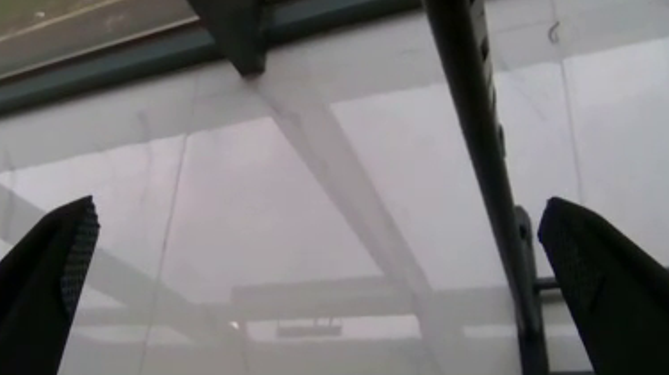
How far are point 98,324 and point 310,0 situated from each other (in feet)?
2.624

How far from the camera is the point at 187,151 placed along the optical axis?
124.4cm

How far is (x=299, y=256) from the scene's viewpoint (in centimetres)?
106.3

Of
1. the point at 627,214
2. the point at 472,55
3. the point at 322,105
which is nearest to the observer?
the point at 472,55

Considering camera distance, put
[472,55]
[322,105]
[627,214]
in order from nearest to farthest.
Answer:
[472,55], [627,214], [322,105]

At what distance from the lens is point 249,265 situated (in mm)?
1085

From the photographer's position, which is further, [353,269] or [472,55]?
[353,269]

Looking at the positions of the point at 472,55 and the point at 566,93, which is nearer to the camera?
the point at 472,55

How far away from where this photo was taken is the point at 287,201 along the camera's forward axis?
1122 mm

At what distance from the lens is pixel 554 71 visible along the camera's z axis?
108.3 centimetres

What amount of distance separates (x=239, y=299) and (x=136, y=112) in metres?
0.549

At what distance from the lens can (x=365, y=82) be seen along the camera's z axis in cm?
119.1

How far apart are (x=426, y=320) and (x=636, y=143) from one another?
1.419 ft

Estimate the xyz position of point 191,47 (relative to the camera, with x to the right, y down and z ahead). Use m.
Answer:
(-0.315, -0.306, 1.264)

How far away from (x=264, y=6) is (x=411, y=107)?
40.0 cm

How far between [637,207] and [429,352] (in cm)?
38.3

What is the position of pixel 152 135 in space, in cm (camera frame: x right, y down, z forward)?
(-41.5, -11.7, 129.3)

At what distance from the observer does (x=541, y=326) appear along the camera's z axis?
87.2cm

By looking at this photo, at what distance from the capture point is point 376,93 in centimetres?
117.4

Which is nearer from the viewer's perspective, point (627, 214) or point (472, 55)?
point (472, 55)

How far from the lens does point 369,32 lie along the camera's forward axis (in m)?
1.240

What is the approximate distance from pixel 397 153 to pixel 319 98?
0.712ft

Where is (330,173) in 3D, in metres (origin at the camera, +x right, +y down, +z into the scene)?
(-0.013, -0.026, 1.122)
